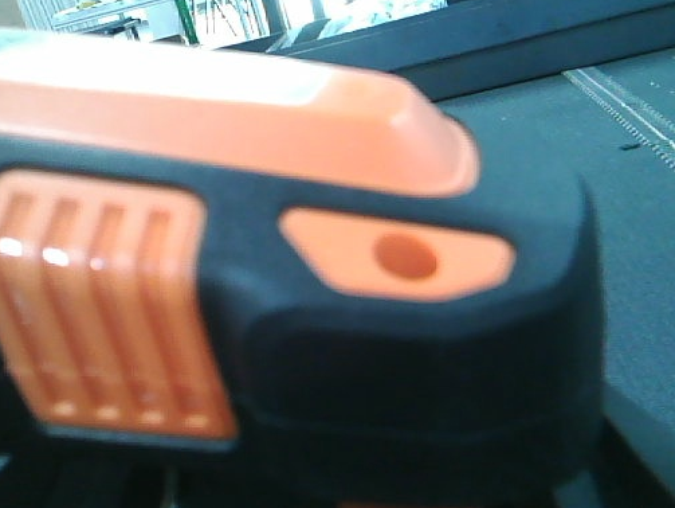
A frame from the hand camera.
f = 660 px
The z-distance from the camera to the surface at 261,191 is 0.074 metres.
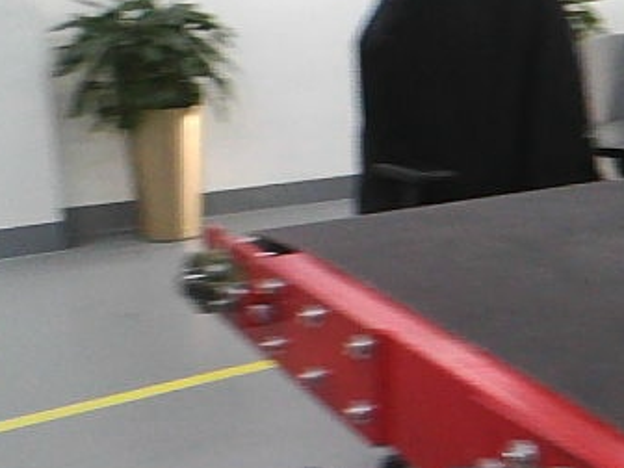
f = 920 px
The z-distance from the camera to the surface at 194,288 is 0.782 metres.
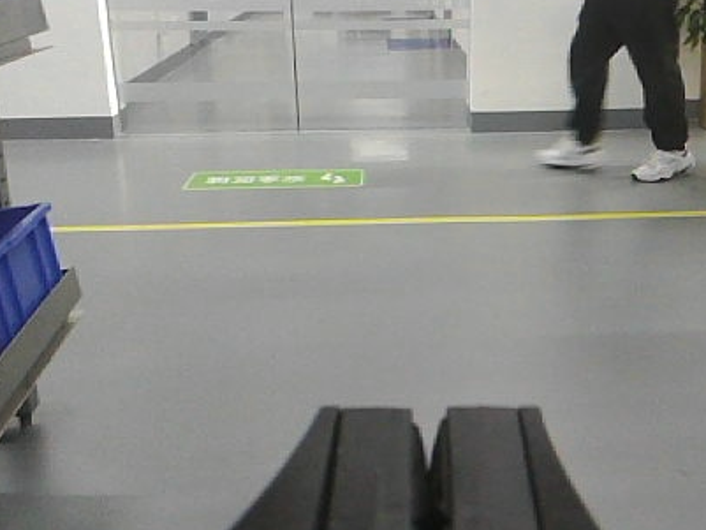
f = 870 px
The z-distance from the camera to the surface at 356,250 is 2.855 metres.
